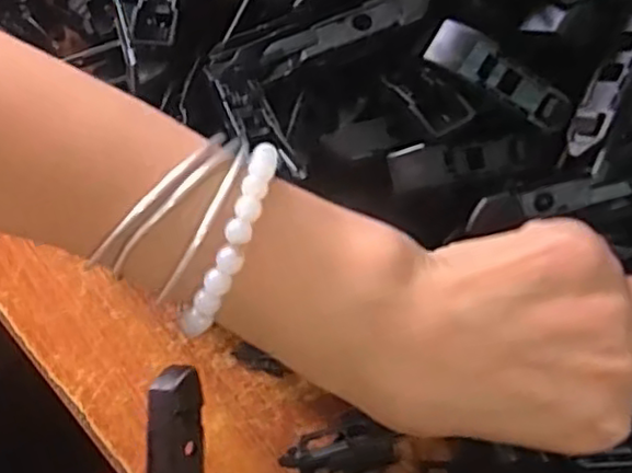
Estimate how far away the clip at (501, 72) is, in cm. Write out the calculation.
Opposite edges: (432, 36), (570, 116)
True span ≈ 5.8 cm
Apparent span = √((570 - 432)² + (116 - 36)²) = 160 px
Focal length ≈ 720 px
Depth = focal length × true span / apparent span = 720 × 5.8 / 160 = 26.1 cm
